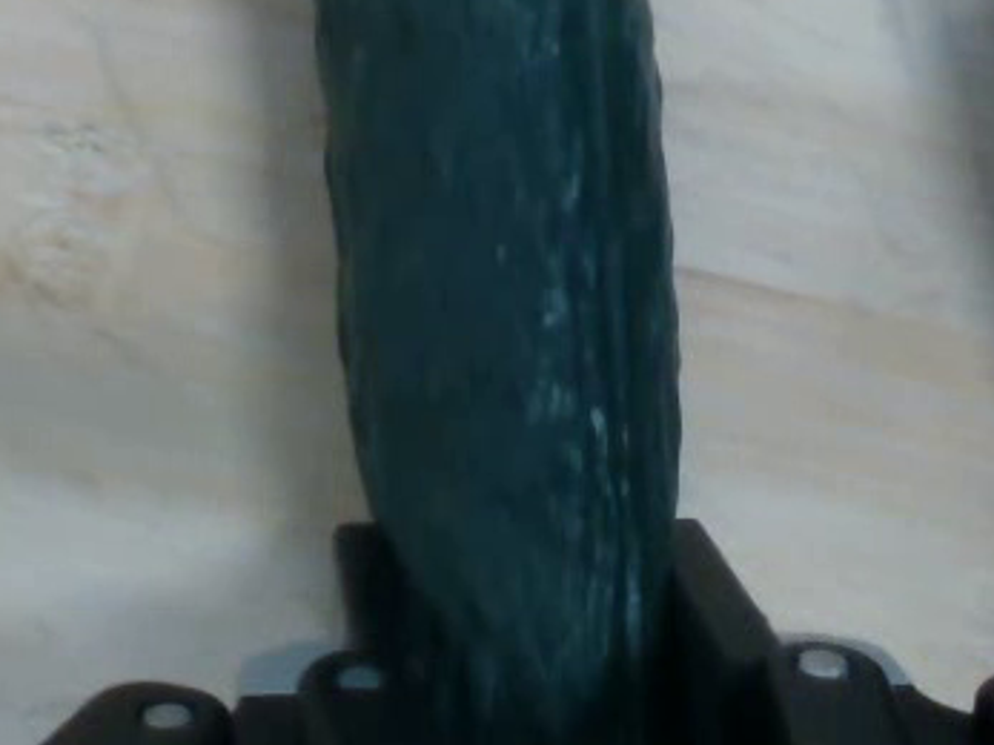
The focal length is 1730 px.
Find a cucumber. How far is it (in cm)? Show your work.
Location: (499, 313)
Edge pixels: (339, 327), (675, 291)
Size in pixels = √((675 − 339)² + (327 − 291)²) = 338 px
Real size ≈ 3.6 cm
Distance = focal length × real size / size in pixels = 1730 × 3.6 / 338 = 18.4 cm
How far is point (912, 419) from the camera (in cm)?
21.9
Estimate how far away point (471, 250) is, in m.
0.18
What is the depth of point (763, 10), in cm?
22.8
